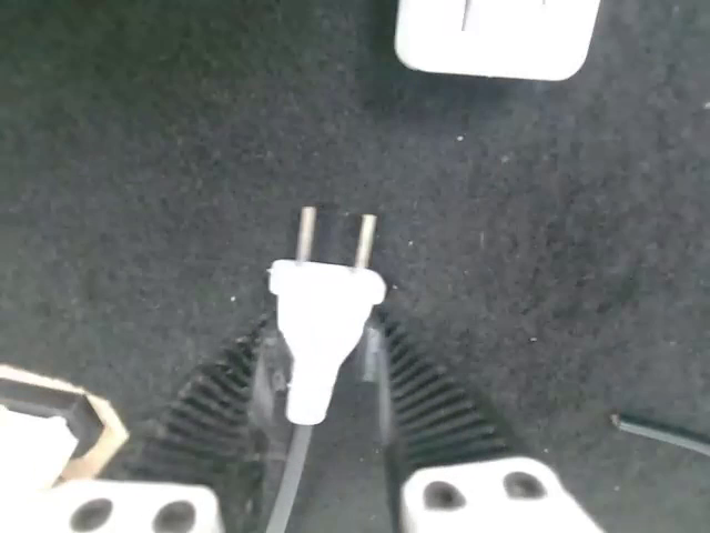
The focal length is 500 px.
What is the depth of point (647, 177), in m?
0.112
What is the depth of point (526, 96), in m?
0.104
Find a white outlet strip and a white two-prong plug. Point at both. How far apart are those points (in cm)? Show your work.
White outlet strip: pixel (528, 39), depth ~ 8.1 cm
White two-prong plug: pixel (326, 300), depth ~ 11.3 cm
Difference in the image plane ~ 5.6 cm
Depth difference = 11.3 - 8.1 = 3.2 cm
Straight-line distance = sqrt(difference in the image plane**2 + depth difference**2) = sqrt(5.6**2 + 3.2**2) = 6.4 cm
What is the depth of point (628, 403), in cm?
13.9
